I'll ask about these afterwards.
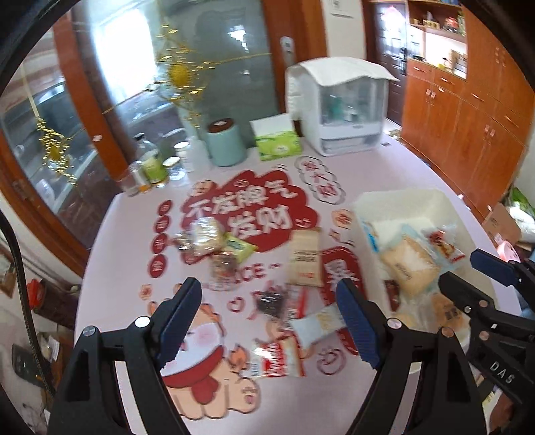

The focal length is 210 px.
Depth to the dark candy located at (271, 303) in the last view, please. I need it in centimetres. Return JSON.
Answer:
{"answer_cm": 33.5}
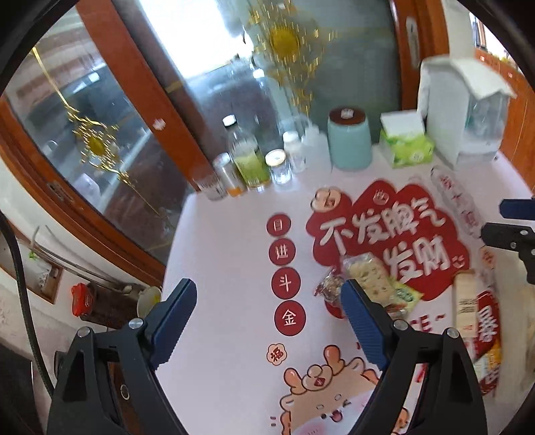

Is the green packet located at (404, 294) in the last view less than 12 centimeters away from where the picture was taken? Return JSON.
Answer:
{"answer": false}
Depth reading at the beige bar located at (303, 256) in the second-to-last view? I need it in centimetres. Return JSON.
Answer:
{"answer_cm": 37.0}
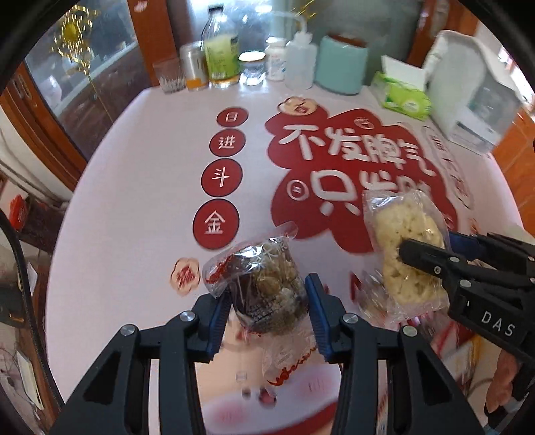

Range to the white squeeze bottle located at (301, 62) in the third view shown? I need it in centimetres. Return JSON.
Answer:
{"answer_cm": 30.4}
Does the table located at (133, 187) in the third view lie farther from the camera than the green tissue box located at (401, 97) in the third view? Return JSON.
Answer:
{"answer": false}
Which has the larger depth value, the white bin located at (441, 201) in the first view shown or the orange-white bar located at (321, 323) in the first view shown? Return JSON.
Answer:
{"answer": "white bin"}
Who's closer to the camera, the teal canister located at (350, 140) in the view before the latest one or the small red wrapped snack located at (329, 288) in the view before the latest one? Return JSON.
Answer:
{"answer": "small red wrapped snack"}
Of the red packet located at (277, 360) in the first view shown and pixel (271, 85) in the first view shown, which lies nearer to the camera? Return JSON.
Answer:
{"answer": "red packet located at (277, 360) in the first view shown"}
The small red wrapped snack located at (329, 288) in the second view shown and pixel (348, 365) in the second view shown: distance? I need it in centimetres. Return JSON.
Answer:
{"answer_cm": 13.3}
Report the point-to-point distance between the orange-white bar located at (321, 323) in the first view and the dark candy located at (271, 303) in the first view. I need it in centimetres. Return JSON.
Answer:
{"answer_cm": 9.4}
